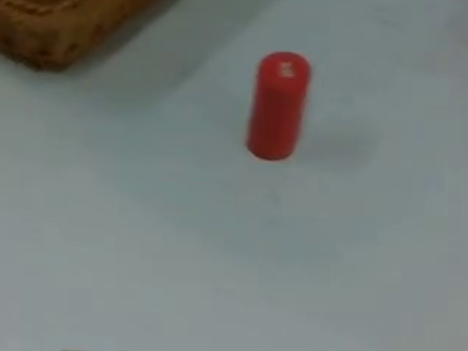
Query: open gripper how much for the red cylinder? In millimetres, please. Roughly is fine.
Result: 27
